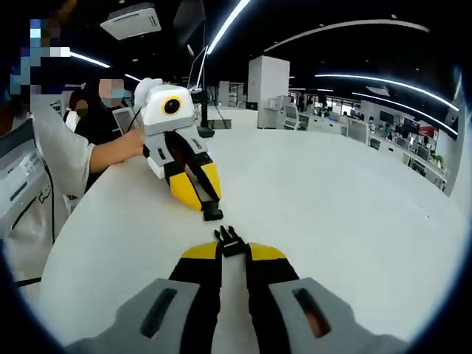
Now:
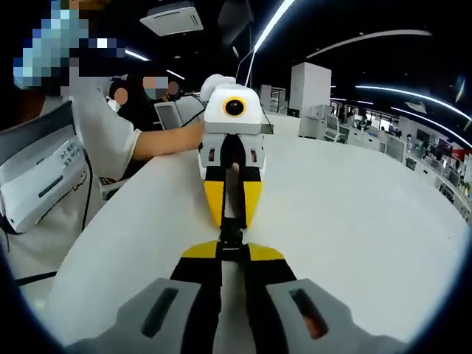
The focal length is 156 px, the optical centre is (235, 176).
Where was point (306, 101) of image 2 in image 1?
[264, 93]
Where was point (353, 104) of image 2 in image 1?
[313, 92]
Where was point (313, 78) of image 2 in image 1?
[271, 71]
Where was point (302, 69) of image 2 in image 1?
[260, 63]
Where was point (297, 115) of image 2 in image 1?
[256, 108]
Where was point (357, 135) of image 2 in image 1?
[317, 121]
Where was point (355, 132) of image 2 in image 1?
[315, 119]
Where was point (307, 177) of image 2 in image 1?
[255, 165]
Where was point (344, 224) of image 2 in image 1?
[291, 205]
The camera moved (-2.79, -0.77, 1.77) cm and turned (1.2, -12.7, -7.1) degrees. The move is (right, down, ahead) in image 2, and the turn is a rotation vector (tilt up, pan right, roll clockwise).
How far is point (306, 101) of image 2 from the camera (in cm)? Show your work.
Match in image 1: (264, 93)
Lens distortion: too large to triangulate
Estimated depth ≈ 400.4 cm
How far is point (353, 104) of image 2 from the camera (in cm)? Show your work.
Match in image 1: (313, 92)
Lens distortion: too large to triangulate
Estimated depth ≈ 388.4 cm
